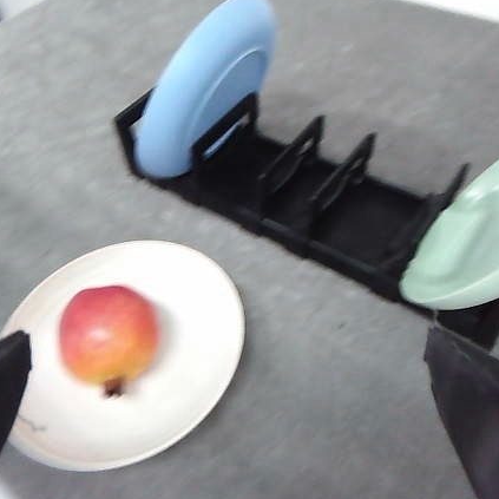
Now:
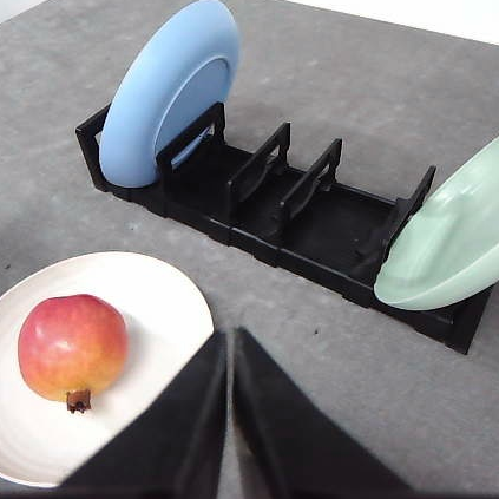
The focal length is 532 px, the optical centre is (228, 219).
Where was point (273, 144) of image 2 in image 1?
[306, 136]
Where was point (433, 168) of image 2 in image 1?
[465, 165]
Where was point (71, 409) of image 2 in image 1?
[106, 395]
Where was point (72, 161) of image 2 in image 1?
[108, 147]
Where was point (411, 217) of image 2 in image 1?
[441, 213]
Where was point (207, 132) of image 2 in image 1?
[240, 123]
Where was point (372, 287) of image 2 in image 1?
[399, 282]
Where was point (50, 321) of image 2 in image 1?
[87, 312]
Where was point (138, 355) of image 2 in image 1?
[170, 342]
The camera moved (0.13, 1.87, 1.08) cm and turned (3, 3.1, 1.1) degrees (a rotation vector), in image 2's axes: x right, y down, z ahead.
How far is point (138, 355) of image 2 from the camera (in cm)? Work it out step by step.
In image 1: (170, 342)
Lens distortion: small
Corrected for the turn = (170, 342) rotated by (-3, -3.1, -1.1) degrees = (142, 374)
Shift in y = 374 - 355 = 19 px
Pixels from centre = 374 - 219 = 155 px
Depth = (focal length * move down - pixels from centre * move ahead) / shift = (532 * 1.87 - 155 * 1.08) / 19 = (994.84 - 167.4) / 19 = 827.44 / 19 = 43.5 cm
